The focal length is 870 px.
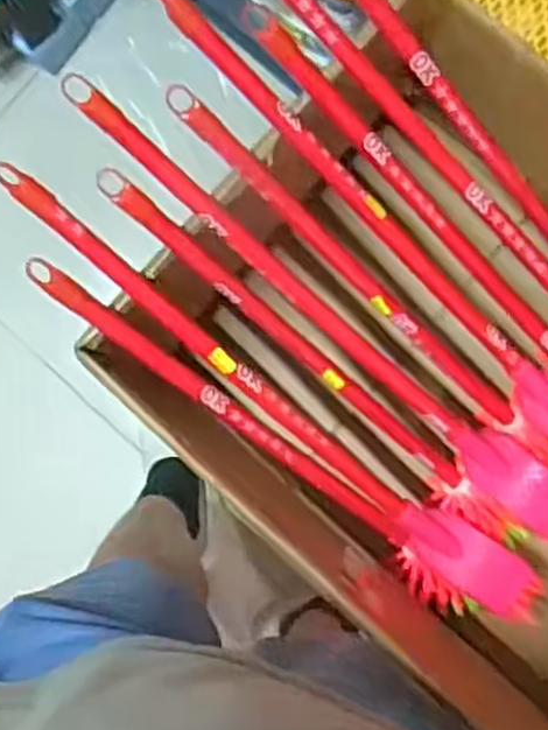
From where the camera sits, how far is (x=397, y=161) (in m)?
0.673

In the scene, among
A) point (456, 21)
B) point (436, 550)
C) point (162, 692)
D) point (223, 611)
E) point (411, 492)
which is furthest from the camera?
point (223, 611)

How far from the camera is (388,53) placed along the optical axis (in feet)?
2.151

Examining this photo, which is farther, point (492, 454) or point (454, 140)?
point (492, 454)

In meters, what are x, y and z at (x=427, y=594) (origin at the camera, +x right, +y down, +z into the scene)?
(0.141, 0.210, 0.818)

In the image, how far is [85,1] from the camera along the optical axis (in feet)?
4.585

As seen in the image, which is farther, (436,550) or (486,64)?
(436,550)

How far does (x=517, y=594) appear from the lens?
760mm

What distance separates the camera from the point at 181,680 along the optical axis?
474 millimetres

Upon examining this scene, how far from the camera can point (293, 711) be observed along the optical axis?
443mm

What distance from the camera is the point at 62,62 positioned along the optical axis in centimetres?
144.5

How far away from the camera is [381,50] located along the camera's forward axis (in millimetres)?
656

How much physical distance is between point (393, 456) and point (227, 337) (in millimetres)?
210

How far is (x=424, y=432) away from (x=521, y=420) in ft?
0.292

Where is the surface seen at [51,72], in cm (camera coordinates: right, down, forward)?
(-37.4, -49.2, 143.5)

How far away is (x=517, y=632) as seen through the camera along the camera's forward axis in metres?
0.872

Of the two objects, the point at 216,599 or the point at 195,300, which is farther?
the point at 216,599

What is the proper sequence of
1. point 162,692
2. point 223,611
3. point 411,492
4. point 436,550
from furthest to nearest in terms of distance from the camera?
1. point 223,611
2. point 411,492
3. point 436,550
4. point 162,692

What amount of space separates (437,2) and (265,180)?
193 millimetres

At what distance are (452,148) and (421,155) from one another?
31 millimetres

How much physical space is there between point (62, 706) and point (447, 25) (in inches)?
21.57

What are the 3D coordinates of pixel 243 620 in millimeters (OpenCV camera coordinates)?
(-48, 393, 1368)

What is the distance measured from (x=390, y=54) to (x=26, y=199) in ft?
0.969
